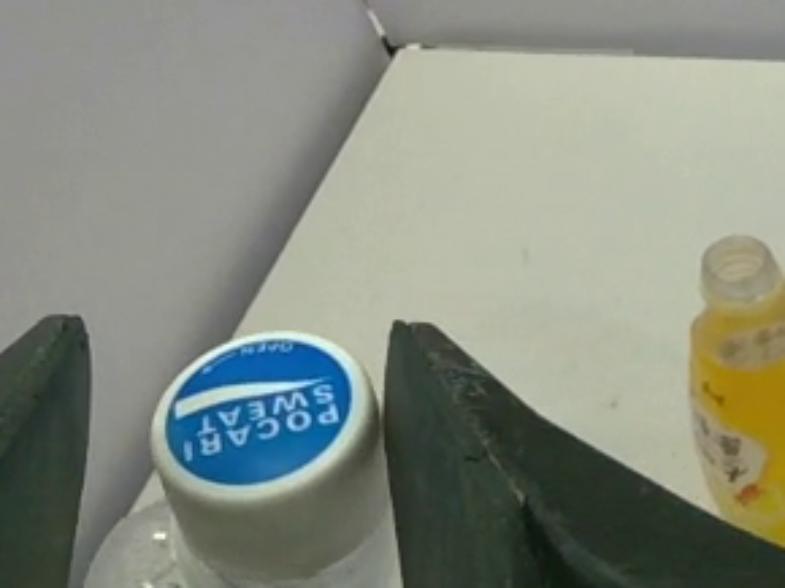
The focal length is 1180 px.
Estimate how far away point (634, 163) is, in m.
0.803
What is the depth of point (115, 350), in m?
0.802
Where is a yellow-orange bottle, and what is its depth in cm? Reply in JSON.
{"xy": [778, 437], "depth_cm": 50.8}
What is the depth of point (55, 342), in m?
0.131
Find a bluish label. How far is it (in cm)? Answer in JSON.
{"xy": [261, 407], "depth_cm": 14.8}
